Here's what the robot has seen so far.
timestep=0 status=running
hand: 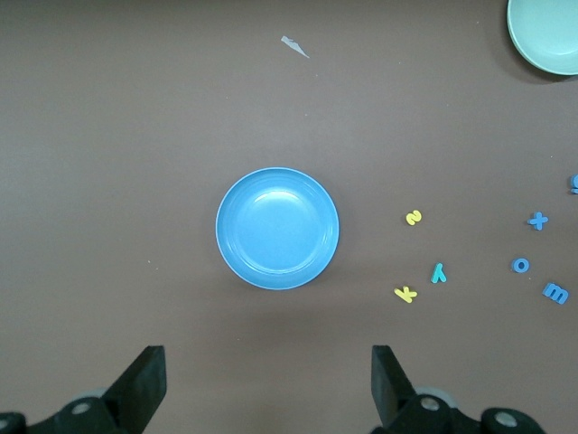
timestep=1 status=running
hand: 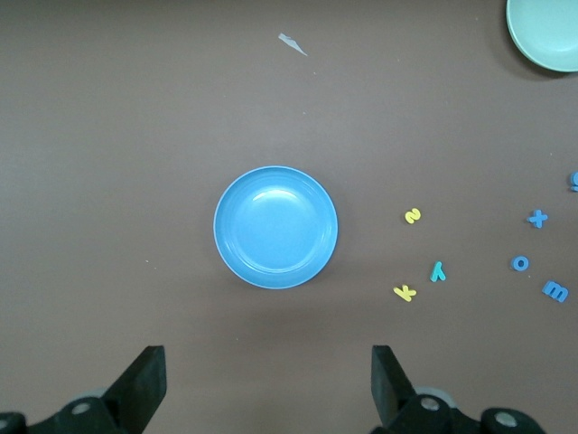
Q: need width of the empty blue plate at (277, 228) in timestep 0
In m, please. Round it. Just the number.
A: 0.20
